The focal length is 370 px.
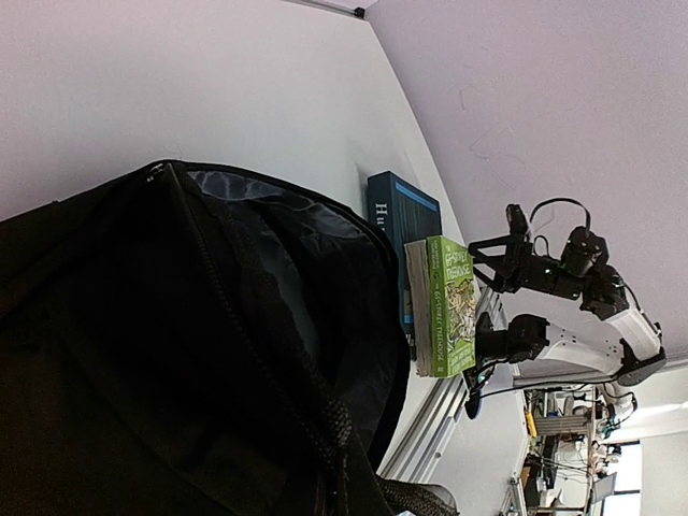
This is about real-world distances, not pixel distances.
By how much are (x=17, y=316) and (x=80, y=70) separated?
227 millimetres

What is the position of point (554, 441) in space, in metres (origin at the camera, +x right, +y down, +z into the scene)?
(2.139, 1.852, 2.798)

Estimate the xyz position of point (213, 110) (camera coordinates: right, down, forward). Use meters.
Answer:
(-0.133, -0.155, 0.367)

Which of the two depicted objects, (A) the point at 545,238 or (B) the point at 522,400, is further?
(B) the point at 522,400

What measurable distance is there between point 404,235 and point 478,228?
380 millimetres

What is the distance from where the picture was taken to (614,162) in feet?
1.947

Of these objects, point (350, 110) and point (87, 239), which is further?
point (350, 110)

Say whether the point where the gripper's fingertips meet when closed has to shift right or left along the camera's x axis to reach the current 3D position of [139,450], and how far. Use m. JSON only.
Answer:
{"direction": "left", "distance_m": 0.135}

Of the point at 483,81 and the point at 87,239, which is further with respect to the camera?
the point at 483,81

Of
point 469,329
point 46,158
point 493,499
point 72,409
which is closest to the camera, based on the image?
point 72,409

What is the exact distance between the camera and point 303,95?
1.606ft

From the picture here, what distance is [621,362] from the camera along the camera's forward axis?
54.9 centimetres

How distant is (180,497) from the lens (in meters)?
0.204

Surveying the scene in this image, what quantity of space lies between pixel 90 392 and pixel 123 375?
27 millimetres

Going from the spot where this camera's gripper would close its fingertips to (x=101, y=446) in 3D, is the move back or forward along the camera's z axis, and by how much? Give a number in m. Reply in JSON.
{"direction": "forward", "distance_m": 0.094}

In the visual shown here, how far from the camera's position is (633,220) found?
0.608 meters

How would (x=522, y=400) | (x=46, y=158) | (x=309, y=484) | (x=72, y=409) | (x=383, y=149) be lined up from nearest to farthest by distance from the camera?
1. (x=309, y=484)
2. (x=72, y=409)
3. (x=46, y=158)
4. (x=383, y=149)
5. (x=522, y=400)

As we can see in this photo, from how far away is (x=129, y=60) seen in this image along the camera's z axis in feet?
0.971

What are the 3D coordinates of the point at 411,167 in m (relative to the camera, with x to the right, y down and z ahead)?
(0.148, -0.163, 0.689)

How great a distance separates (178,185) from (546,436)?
395.0 cm

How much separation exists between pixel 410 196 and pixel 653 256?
599 mm

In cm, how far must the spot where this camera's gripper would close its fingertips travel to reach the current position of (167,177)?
15.6

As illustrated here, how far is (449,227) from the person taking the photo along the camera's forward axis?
0.775 metres

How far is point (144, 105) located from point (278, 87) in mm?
202

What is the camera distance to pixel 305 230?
34.8 cm

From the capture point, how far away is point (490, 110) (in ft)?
2.312

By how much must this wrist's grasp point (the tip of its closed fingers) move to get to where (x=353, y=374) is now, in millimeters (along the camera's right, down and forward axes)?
(18, 69, 251)
